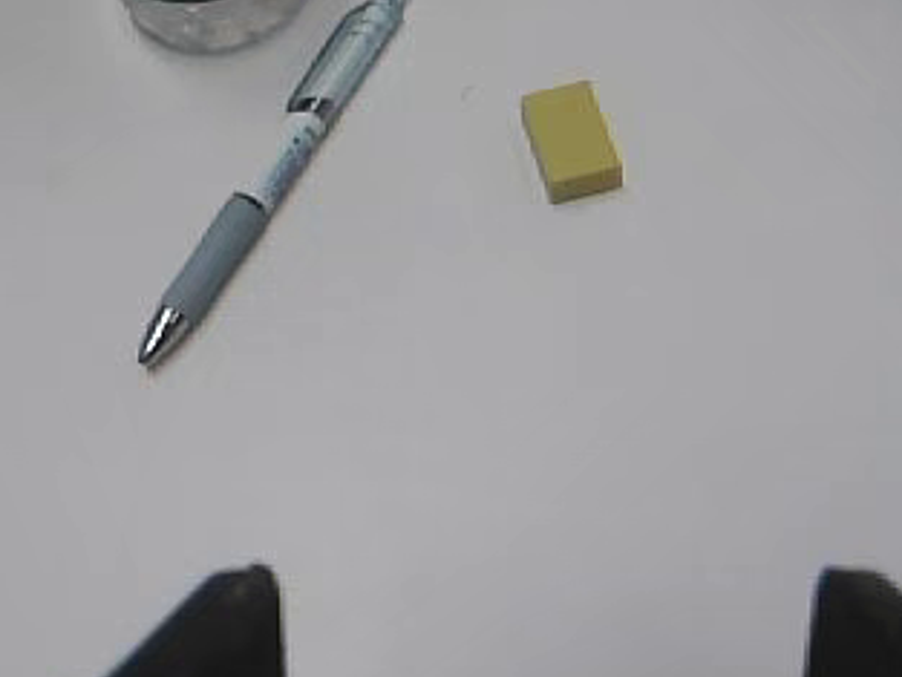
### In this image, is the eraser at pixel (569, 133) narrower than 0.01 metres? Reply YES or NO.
NO

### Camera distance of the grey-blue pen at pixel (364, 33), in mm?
It's roughly 433 millimetres from the lens.

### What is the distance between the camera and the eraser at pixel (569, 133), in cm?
Its depth is about 40 centimetres.

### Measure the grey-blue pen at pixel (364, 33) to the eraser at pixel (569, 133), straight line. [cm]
The distance is about 8 centimetres.

